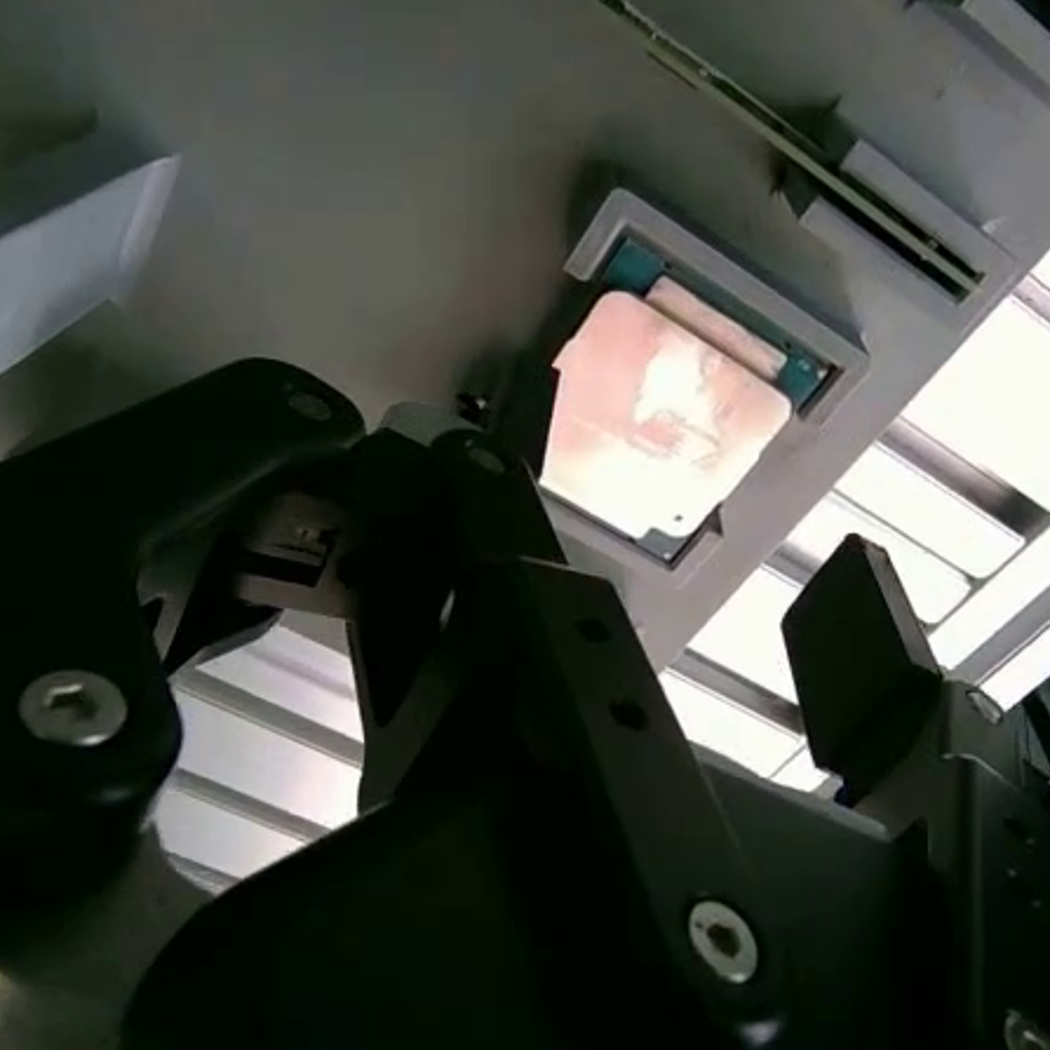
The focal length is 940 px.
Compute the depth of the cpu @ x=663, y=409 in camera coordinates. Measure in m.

0.175

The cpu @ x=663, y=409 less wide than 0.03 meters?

No.

